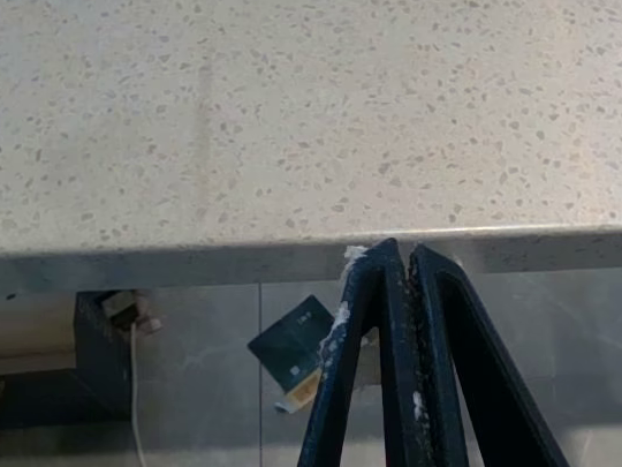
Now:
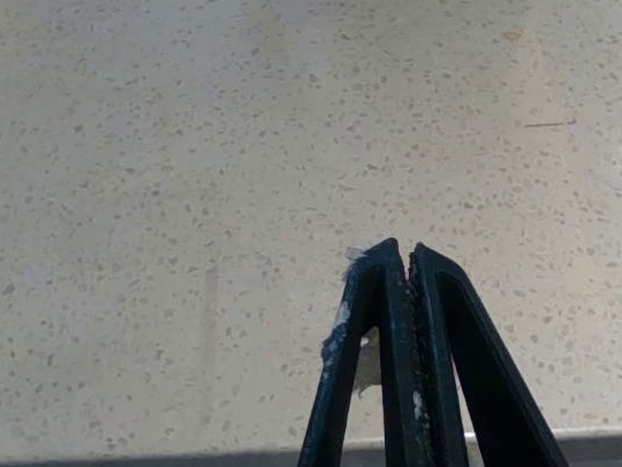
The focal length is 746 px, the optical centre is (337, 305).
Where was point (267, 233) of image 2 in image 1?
[263, 30]
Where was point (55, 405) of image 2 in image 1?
[46, 198]
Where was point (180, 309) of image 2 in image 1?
[172, 105]
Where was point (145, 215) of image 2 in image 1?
[134, 11]
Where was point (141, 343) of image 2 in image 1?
[132, 137]
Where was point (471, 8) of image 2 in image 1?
out of view
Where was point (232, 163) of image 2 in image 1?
out of view
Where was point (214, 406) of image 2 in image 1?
[209, 199]
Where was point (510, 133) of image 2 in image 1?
out of view
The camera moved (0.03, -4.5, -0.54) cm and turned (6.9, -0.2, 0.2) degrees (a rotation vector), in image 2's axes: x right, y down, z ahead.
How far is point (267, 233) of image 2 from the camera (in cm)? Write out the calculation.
In image 1: (263, 30)
Lens distortion: small
Without the rotation = (263, 30) rotated by (-6.9, 0.2, -0.2) degrees = (267, 128)
Disparity in y = 128 − 233 = -105 px
Pixels from centre = 128 − 305 = -177 px
Depth = (focal length × move down − pixels from centre × move ahead) / disparity = (746 × (-4.5) − (-177) × (-0.54)) / (-105) = (-3357 − 95.58) / (-105) = -3452.58 / (-105) = 32.9 cm
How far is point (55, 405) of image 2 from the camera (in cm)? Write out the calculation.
In image 1: (46, 198)
Lens distortion: small
Without the rotation = (46, 198) rotated by (-6.9, 0.2, -0.2) degrees = (52, 290)
Disparity in y = 290 − 405 = -115 px
Pixels from centre = 290 − 305 = -15 px
Depth = (focal length × move down − pixels from centre × move ahead) / disparity = (746 × (-4.5) − (-15) × (-0.54)) / (-115) = (-3357 − 8.1) / (-115) = -3365.1 / (-115) = 29.3 cm
